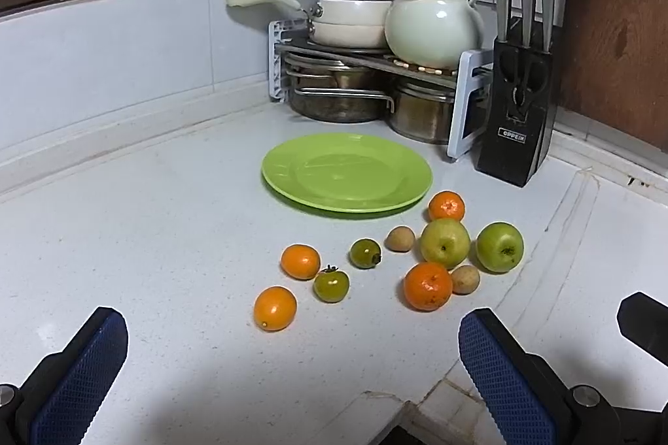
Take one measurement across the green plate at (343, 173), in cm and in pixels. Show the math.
Actual size: about 22.0 cm
Opposite edges: (261, 166), (432, 180)
Size in the image = sqrt((432 - 261)^2 + (180 - 166)^2) = 172 px
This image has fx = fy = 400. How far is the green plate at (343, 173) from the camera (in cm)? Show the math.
Depth = focal length * actual size / size in the image = 400 * 22.0 / 172 = 51.2 cm
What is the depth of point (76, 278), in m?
0.351
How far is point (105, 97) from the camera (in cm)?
58.3
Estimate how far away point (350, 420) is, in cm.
23.7
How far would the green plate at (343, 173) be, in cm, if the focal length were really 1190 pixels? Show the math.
Depth = focal length * actual size / size in the image = 1190 * 22.0 / 172 = 152.2 cm
